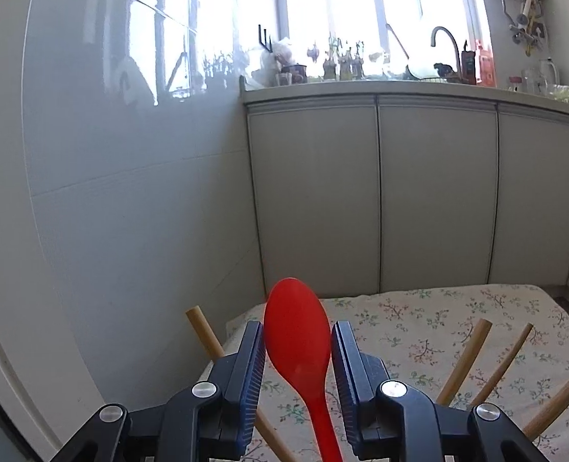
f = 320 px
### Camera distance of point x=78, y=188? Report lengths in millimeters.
Close to 325mm.

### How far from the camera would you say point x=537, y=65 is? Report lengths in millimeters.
I'd say 1051mm.

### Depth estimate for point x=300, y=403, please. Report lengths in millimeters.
336mm.

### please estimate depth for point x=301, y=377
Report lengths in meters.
0.106m or so.

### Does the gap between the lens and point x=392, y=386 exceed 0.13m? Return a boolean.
false

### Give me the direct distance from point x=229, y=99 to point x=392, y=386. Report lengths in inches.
34.0in

